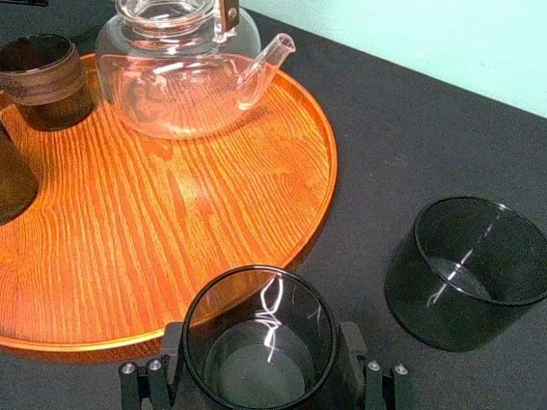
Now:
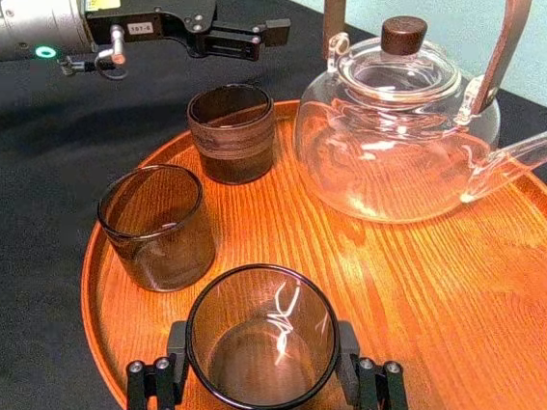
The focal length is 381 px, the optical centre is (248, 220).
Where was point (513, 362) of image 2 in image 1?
[277, 218]
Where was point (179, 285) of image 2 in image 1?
[3, 220]
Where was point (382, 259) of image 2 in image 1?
[185, 167]
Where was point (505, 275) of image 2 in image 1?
[278, 161]
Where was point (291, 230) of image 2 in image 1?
[109, 158]
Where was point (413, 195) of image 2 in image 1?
[198, 108]
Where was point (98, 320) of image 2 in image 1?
out of view
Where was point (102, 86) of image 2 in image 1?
out of view
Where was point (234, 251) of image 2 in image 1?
[57, 183]
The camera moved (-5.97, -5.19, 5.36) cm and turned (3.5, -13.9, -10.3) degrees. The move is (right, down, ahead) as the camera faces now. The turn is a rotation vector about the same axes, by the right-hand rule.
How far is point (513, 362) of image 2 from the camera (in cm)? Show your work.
Match in image 1: (277, 218)
Lens distortion: small
Without the rotation = (277, 218) rotated by (-3.5, 13.9, 10.3) degrees = (371, 256)
Shift in x = 371 − 513 = -142 px
Pixels from centre = 371 − 248 = 123 px
Depth = (focal length × move right − pixels from centre × move ahead) / shift = (381 × (-5.97) − 123 × 5.36) / (-142) = (-2274.57 − 659.28) / (-142) = -2933.85 / (-142) = 20.7 cm
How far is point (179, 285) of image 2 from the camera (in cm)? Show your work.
Match in image 1: (3, 220)
Lens distortion: small
Without the rotation = (3, 220) rotated by (-3.5, 13.9, 10.3) degrees = (119, 211)
Shift in y = 211 − 285 = -74 px
Pixels from centre = 211 − 220 = -9 px
Depth = (focal length × move down − pixels from centre × move ahead) / shift = (381 × (-5.19) − (-9) × 5.36) / (-74) = (-1977.39 − (-48.24)) / (-74) = -1929.15 / (-74) = 26.1 cm
